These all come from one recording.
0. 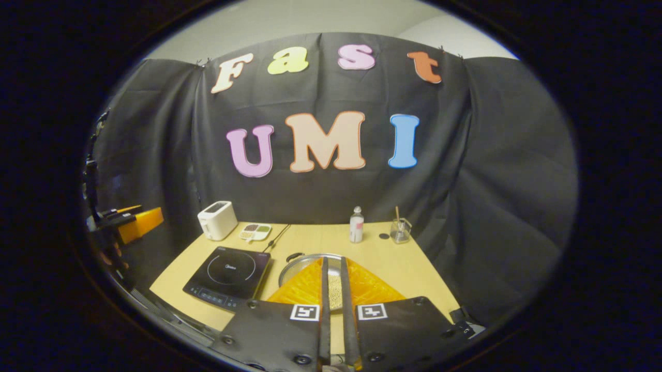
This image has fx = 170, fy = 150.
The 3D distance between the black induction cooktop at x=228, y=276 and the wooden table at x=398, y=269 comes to 0.615 metres.
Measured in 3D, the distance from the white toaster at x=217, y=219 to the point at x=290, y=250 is 0.412 metres.
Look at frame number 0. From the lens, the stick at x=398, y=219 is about 0.741 metres away.
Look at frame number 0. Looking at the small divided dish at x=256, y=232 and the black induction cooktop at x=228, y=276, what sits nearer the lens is the black induction cooktop.
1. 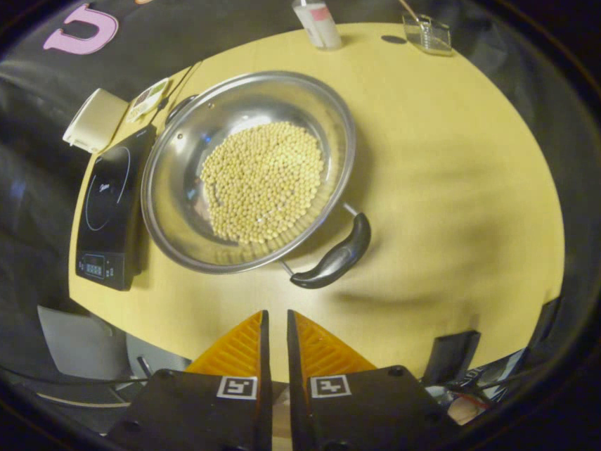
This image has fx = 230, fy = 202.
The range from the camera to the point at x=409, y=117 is 0.237 metres.
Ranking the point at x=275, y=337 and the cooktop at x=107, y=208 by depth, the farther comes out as the cooktop at x=107, y=208.
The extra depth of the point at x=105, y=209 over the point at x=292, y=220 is 0.060 metres.
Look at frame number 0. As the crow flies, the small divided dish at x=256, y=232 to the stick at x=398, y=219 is 0.728 metres.
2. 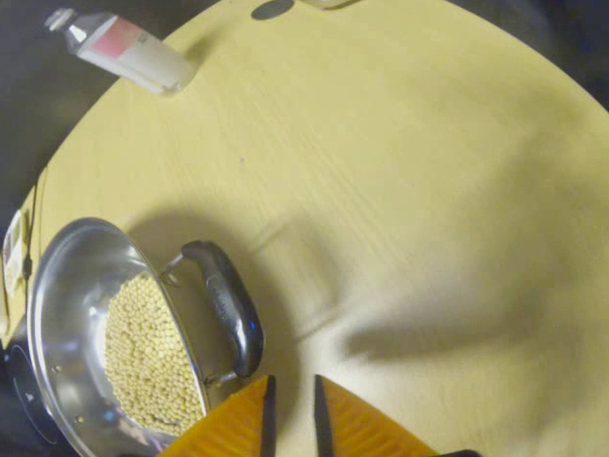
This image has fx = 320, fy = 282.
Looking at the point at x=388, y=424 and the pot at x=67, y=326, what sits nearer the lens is the point at x=388, y=424.
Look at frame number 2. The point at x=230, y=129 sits 0.248 metres from the camera.
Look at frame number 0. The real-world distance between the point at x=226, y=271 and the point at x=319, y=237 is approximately 0.468 metres.
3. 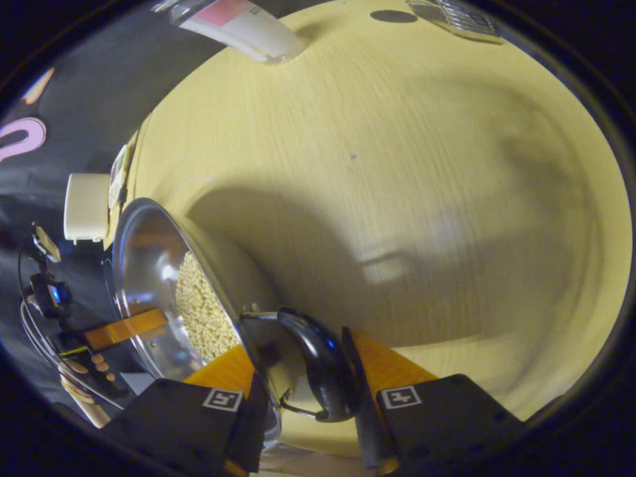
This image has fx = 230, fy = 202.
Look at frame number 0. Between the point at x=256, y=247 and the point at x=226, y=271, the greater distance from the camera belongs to the point at x=256, y=247.
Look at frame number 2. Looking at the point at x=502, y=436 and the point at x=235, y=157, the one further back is the point at x=235, y=157.
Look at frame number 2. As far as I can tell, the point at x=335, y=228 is 0.192 metres from the camera.
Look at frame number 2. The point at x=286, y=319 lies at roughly 0.191 metres from the camera.
